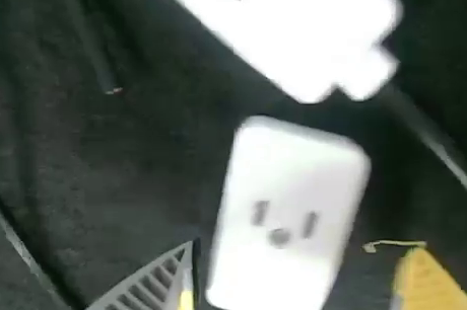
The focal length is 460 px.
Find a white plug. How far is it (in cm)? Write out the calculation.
Position in the image: (295, 182)
Edges: (219, 217), (343, 249)
Apparent size = √((343 − 219)² + (249 − 217)²) = 128 px
Physical size ≈ 3.5 cm
Depth = focal length × physical size / apparent size = 460 × 3.5 / 128 = 12.6 cm
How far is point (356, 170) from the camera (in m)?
0.121
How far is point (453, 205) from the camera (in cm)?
13.4
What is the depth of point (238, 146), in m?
0.124
